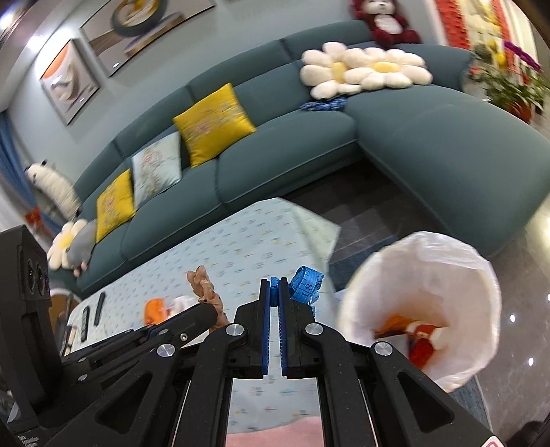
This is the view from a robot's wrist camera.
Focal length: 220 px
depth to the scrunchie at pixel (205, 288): 168 mm
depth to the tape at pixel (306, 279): 137 mm
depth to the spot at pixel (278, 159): 942 mm
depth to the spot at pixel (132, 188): 1364 mm
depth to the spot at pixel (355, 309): 301 mm
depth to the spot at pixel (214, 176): 1061 mm
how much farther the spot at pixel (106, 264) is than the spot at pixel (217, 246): 517 mm
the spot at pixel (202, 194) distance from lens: 1007 mm
